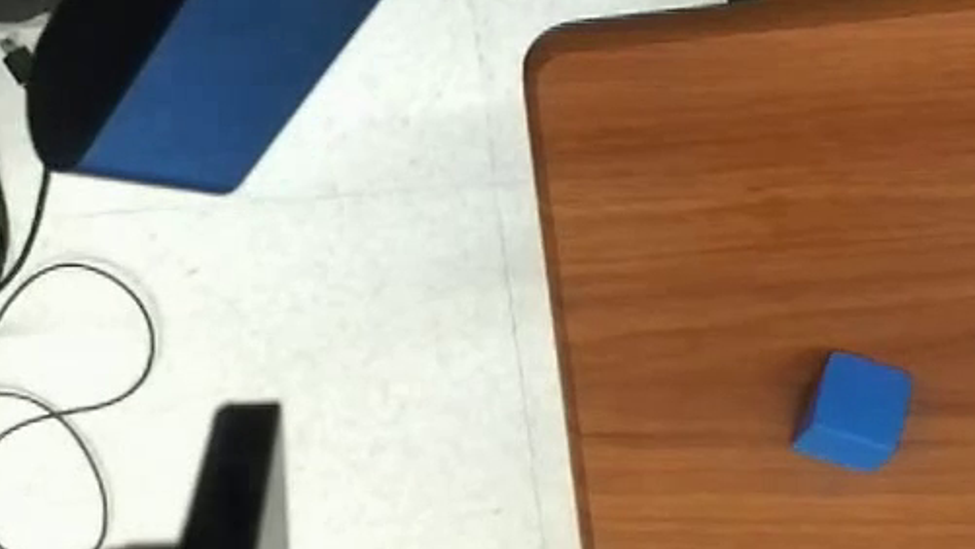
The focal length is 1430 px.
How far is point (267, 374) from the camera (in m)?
1.531
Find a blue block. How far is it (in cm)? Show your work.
Position in the image: (855, 417)
Opposite edges: (838, 464), (873, 361)
Size in the image = √((873 - 838)² + (464 - 361)²) = 109 px
Actual size ≈ 3.9 cm
Distance from the camera = focal length · actual size / size in the image = 1430 · 3.9 / 109 = 51.2 cm
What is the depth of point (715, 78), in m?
0.495
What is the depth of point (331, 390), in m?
1.511
